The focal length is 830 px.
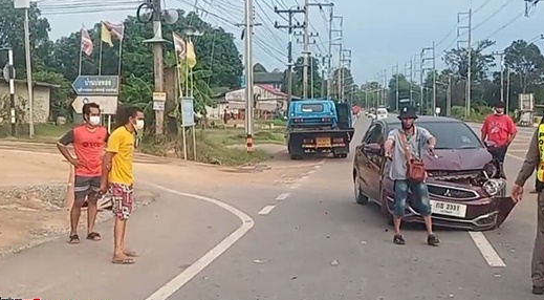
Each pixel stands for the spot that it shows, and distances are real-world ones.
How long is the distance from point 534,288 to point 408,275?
1354mm

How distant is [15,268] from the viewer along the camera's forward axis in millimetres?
9094

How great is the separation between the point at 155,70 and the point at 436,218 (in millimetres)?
18947

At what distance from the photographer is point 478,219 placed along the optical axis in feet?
36.7

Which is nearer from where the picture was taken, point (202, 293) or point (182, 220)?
point (202, 293)

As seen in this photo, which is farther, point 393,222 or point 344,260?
point 393,222

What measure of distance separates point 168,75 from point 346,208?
59.4 ft

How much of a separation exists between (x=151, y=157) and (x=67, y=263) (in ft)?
61.1

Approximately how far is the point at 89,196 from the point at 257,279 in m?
3.14

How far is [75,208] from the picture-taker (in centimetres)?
1059

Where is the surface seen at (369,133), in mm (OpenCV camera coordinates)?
(1693, -282, 14430)

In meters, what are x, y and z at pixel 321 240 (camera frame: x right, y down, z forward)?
(0.64, 1.18, 10.85)

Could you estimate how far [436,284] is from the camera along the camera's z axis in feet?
26.4

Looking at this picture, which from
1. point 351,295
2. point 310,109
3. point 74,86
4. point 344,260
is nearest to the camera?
point 351,295

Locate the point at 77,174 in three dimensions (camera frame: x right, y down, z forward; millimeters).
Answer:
(-2447, 309, 10527)

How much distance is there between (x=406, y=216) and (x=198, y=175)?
38.2 feet

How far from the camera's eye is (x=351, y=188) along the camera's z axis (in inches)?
714

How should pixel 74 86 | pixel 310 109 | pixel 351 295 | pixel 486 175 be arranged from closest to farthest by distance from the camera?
1. pixel 351 295
2. pixel 486 175
3. pixel 74 86
4. pixel 310 109

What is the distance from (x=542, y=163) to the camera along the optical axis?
7.58m

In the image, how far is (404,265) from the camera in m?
9.03

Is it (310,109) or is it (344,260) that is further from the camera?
(310,109)

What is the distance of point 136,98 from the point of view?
34.0m

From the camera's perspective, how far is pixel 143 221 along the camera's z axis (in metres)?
13.0
